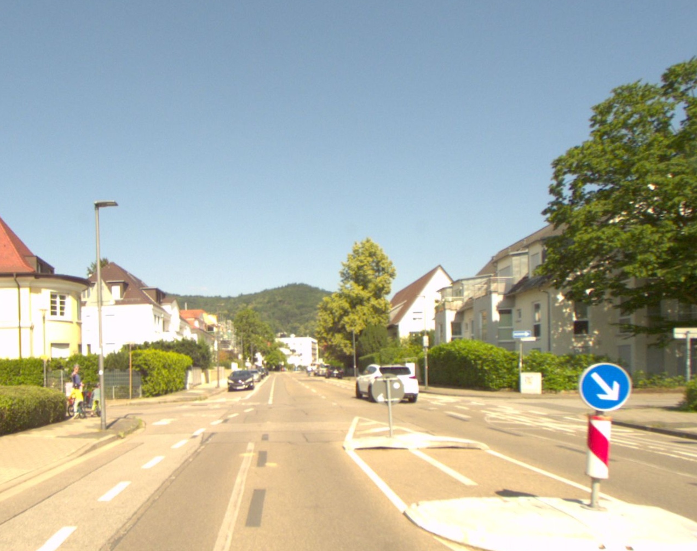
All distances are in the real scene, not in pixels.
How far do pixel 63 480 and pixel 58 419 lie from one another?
666 cm

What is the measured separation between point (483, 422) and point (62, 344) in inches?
957

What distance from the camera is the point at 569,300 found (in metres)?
33.7

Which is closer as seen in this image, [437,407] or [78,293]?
[437,407]

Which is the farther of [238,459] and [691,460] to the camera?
[691,460]

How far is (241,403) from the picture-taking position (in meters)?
18.1

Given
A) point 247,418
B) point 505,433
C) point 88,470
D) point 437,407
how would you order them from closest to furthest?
point 88,470 < point 505,433 < point 247,418 < point 437,407

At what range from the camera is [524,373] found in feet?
88.8

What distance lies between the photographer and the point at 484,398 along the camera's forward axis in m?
21.5

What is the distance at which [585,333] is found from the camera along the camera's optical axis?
1317 inches

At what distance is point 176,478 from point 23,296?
24898 mm

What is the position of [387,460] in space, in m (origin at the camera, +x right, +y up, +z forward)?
(0.58, -2.84, 7.71)

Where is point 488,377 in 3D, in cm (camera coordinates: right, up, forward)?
(709, -557, 2886)

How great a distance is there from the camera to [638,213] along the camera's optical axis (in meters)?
27.9

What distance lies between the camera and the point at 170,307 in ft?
188

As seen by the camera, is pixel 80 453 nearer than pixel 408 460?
No

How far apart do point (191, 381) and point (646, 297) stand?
86.9 feet

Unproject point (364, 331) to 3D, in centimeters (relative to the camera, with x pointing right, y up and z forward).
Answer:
(157, -742, 6854)

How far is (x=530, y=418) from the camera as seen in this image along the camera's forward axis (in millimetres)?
14567

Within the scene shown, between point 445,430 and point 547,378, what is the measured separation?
17001 millimetres

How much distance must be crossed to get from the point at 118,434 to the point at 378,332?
5751cm

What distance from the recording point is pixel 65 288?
2730 cm

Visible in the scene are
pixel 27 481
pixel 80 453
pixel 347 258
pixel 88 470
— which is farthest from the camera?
pixel 347 258
